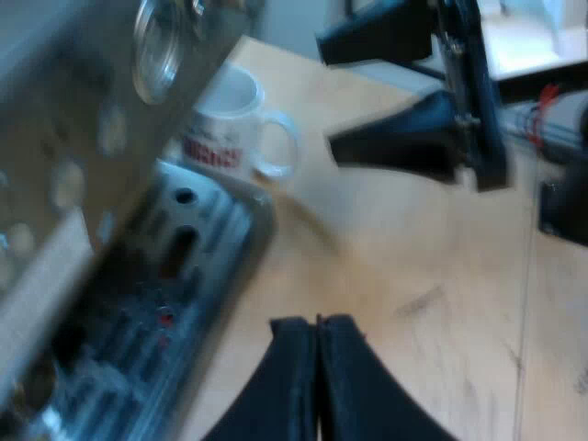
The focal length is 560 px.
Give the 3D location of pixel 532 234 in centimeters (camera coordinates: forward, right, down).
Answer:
(58.1, 23.9, 0.0)

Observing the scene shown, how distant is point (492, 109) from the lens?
28.8cm

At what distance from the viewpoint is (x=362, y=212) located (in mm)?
570

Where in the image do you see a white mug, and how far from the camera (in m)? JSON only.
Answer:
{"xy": [230, 124], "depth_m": 0.502}

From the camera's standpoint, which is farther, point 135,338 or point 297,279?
point 297,279

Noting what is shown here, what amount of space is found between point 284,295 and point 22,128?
35.9 centimetres

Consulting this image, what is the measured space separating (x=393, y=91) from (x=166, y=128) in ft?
1.652

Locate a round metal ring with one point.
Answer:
(156, 46)

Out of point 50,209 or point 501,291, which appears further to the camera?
point 501,291

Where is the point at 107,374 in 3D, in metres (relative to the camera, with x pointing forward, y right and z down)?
(0.372, -0.129, 0.093)

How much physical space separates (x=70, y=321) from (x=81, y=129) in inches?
9.74

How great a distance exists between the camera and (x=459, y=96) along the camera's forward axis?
0.974 ft

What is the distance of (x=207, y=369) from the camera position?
1.452 feet

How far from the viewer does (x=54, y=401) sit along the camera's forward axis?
0.356 m

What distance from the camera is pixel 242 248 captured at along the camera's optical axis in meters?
0.451

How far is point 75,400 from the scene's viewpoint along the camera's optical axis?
359 millimetres

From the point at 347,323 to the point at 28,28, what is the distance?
0.374 feet

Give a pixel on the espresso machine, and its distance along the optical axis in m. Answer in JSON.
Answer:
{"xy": [83, 165], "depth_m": 0.189}

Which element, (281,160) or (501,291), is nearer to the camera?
(501,291)

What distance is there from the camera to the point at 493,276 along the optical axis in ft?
1.774
